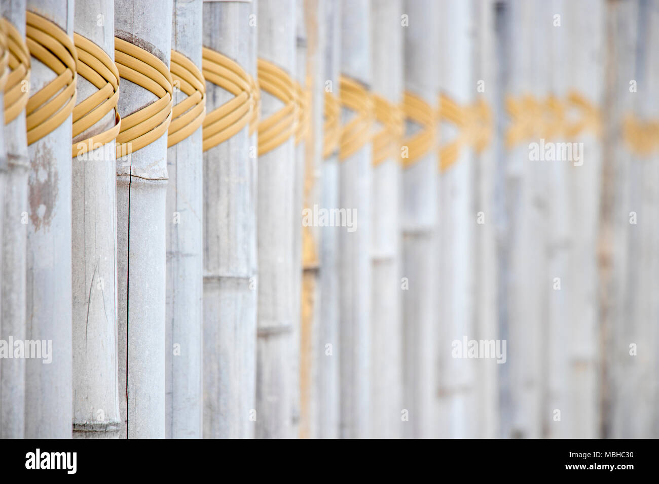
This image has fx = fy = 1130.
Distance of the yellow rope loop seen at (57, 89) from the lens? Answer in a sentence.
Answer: That's 38.8 inches.
